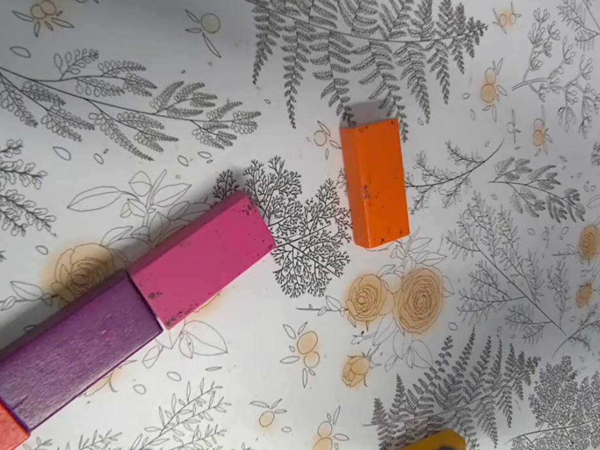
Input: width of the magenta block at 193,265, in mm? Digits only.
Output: 30
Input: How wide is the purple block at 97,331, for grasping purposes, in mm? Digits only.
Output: 30
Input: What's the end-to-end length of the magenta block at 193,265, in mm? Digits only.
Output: 60
